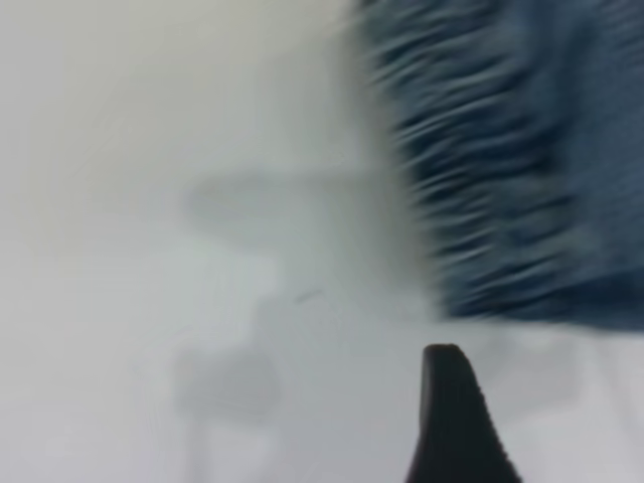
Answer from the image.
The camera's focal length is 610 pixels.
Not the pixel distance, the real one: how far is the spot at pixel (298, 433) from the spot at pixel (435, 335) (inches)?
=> 2.4
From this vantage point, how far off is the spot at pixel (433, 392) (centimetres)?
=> 10.5
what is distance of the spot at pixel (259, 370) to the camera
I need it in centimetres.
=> 23.0
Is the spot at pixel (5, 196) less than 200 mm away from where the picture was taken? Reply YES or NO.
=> NO.
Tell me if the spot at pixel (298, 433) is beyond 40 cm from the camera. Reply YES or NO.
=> NO.
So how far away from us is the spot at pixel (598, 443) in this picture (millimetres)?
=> 221
